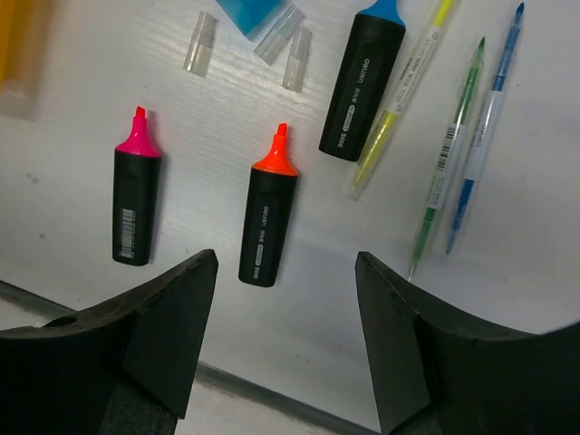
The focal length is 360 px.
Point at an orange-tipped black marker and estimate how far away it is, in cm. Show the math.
Pixel: (275, 176)
Endpoints: (252, 283), (284, 124)
Apparent span = √((284 − 252)² + (283 − 124)²) = 162 px
Actual span ≈ 9.8 cm
Depth = focal length × actual span ÷ apparent span = 360 × 9.8 ÷ 162 = 21.8 cm
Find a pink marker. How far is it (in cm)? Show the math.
Pixel: (138, 159)
Endpoints: (130, 264), (142, 108)
Apparent span = √((142 − 130)² + (264 − 108)²) = 156 px
Actual span ≈ 9.7 cm
Depth = focal length × actual span ÷ apparent span = 360 × 9.7 ÷ 156 = 22.4 cm
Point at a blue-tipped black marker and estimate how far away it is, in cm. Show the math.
Pixel: (377, 32)
Endpoints: (340, 70), (386, 84)
Apparent span = √((386 − 340)² + (84 − 70)²) = 48 px
Actual span ≈ 2.6 cm
Depth = focal length × actual span ÷ apparent span = 360 × 2.6 ÷ 48 = 19.5 cm
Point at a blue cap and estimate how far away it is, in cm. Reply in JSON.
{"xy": [246, 14], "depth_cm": 19.3}
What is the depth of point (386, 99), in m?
0.197
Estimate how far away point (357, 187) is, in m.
0.211
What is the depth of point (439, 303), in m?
0.093
